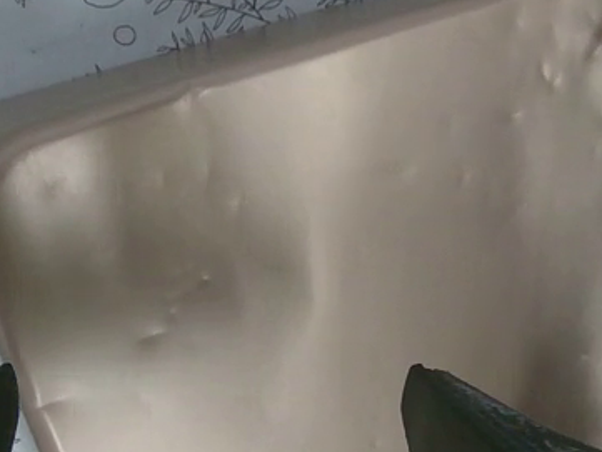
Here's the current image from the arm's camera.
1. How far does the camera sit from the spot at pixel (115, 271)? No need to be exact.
15 cm
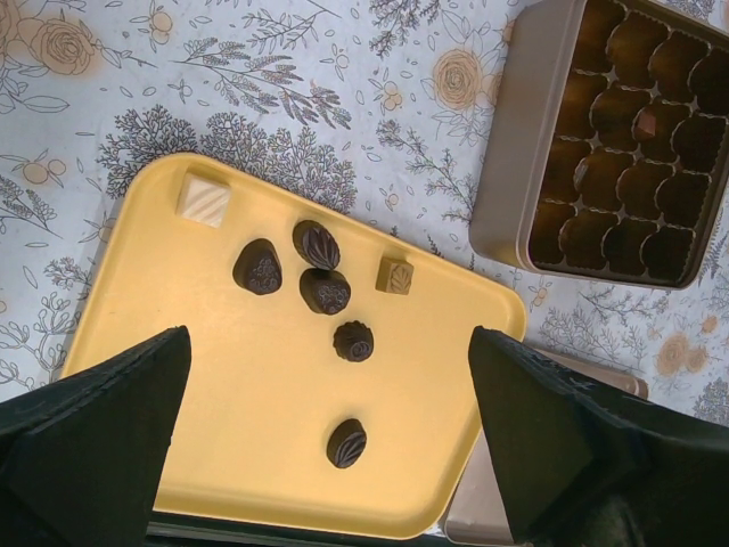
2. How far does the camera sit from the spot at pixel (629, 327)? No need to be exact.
47 cm
